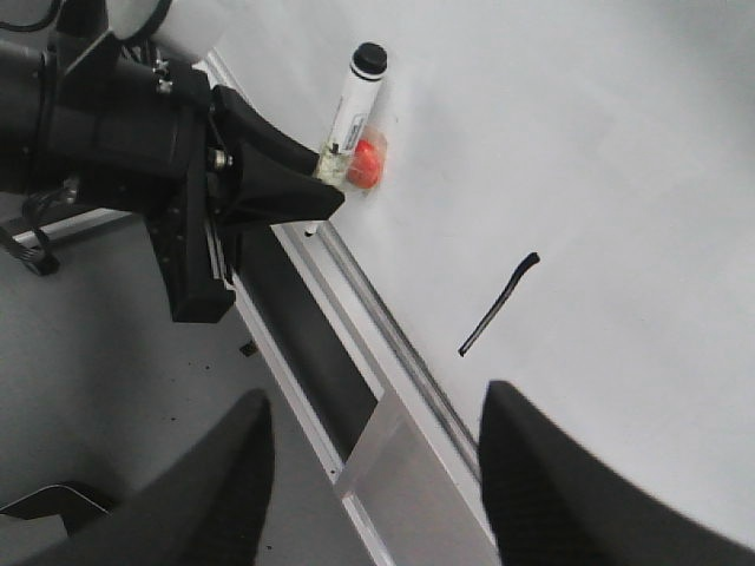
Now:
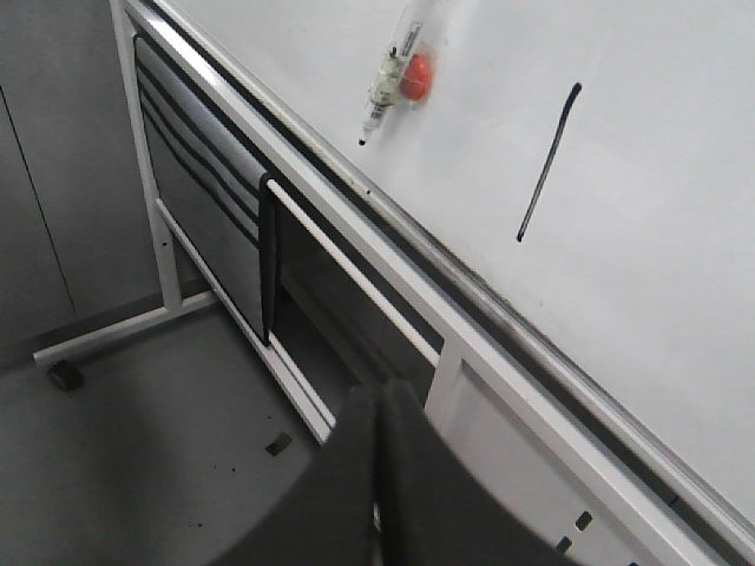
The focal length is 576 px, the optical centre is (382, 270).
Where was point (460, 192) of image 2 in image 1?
[406, 276]
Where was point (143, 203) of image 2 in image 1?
hidden
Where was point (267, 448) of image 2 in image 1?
[241, 349]
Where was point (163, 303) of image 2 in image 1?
hidden
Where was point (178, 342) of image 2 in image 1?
hidden
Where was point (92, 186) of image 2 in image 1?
hidden
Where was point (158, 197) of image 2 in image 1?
hidden
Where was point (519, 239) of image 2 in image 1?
[461, 354]
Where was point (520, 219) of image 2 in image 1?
[464, 338]
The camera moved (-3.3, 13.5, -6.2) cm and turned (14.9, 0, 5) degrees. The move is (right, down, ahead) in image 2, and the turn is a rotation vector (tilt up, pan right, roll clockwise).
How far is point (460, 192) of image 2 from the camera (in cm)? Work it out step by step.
Same point in image 1: (406, 276)
Lens distortion: small
Corrected for the turn = (406, 276) rotated by (-14.9, 0, -5) degrees = (414, 427)
Shift in y = 427 − 192 = 235 px
Pixels from centre = 427 − 270 = 157 px
Depth = (focal length × move down − pixels from centre × move ahead) / shift = (576 × 13.5 − 157 × (-6.2)) / 235 = (7776 − (-973.4)) / 235 = 8749.4 / 235 = 37.2 cm
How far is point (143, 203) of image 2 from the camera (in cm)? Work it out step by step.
Same point in image 1: hidden, so can't triangulate
Depth ≈ 113.2 cm
